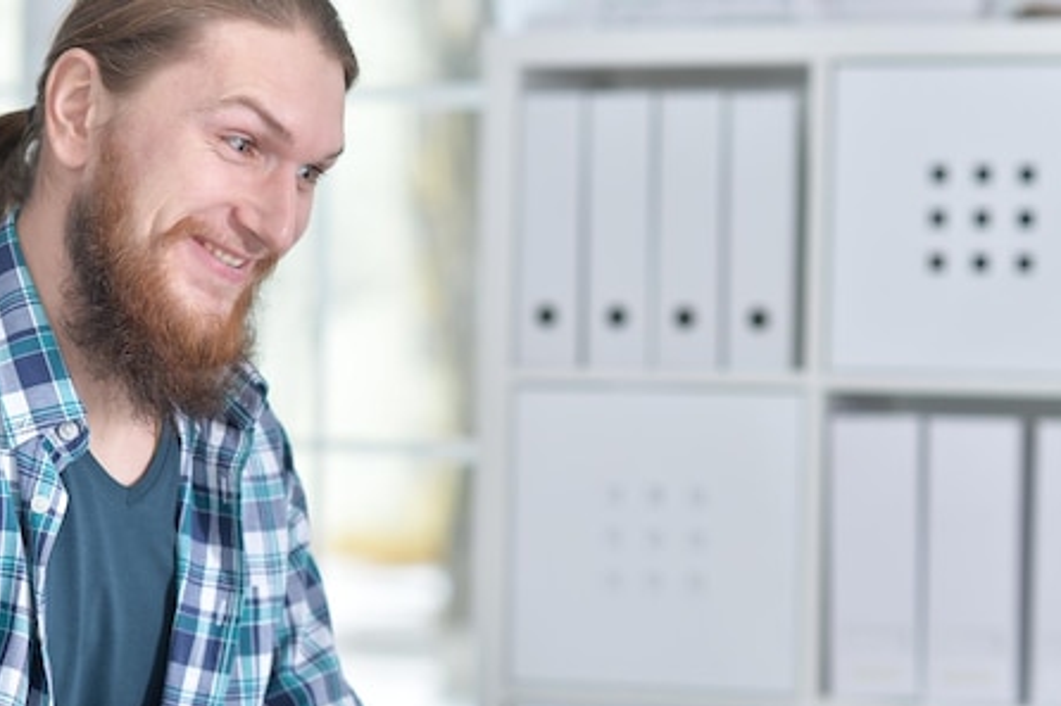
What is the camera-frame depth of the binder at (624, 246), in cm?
282.2
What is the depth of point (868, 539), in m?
2.75
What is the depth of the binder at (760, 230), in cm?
278.7
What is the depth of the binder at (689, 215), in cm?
280.1
